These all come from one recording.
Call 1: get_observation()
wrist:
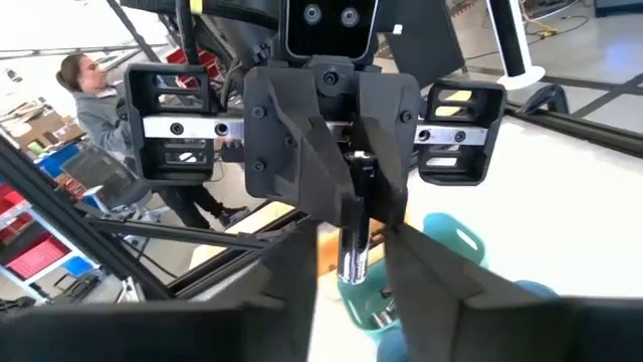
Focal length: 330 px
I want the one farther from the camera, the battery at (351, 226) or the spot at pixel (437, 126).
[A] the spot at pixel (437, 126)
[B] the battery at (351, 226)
A
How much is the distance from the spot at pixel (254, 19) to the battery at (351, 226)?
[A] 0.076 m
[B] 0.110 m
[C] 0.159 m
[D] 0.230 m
C
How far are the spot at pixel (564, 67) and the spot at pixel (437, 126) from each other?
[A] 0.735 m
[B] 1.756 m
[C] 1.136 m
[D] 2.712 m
D
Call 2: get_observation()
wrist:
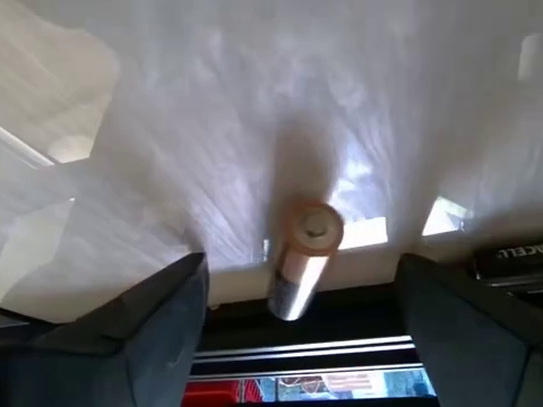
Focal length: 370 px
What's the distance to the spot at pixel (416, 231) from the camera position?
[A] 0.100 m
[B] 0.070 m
A
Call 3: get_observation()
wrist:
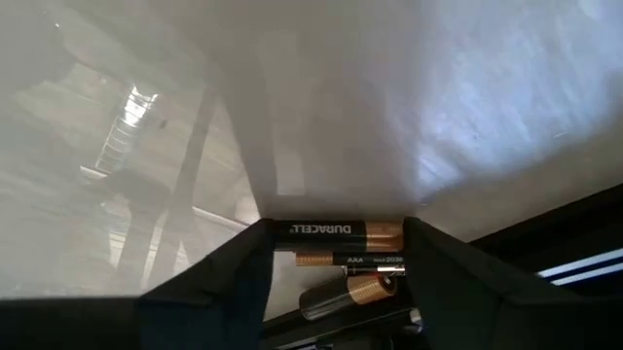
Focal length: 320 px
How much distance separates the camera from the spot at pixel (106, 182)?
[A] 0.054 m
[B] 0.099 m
B
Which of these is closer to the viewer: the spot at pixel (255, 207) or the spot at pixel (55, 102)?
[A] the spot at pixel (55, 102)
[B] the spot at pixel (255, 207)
A
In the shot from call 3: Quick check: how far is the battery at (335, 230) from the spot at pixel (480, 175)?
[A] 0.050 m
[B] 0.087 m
A
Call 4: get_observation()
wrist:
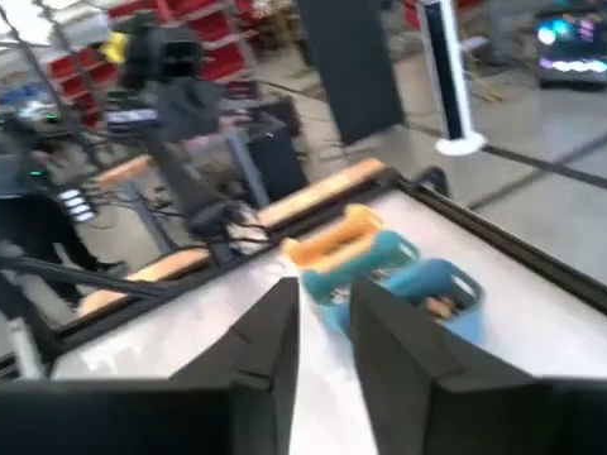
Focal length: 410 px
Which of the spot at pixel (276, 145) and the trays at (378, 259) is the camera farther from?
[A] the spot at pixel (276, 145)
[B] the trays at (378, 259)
A
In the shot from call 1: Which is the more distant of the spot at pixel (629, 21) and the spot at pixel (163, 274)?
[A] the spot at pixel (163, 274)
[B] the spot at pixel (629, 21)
B
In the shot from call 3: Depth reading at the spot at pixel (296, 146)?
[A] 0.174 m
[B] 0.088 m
B
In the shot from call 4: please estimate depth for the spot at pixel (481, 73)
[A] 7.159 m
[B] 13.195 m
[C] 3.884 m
C
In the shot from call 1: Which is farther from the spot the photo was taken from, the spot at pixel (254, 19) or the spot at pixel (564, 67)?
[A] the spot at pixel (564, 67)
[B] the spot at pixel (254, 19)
A
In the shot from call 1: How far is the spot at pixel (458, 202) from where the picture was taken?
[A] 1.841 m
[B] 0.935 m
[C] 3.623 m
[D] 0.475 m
D
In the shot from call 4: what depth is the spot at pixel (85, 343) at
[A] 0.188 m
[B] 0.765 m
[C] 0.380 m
B
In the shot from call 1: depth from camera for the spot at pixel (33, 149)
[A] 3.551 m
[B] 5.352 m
A
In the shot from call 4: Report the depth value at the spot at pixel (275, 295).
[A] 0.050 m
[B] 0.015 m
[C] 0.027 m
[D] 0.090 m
D
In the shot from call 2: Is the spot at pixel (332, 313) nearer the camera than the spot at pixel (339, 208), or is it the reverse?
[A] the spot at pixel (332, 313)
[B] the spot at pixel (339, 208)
B
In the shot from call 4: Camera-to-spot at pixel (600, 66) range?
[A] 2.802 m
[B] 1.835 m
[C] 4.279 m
A
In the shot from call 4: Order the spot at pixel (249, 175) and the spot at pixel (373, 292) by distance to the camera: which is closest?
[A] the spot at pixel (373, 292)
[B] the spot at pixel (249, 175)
A
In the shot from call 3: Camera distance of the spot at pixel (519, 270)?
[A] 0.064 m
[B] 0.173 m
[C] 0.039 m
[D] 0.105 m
A
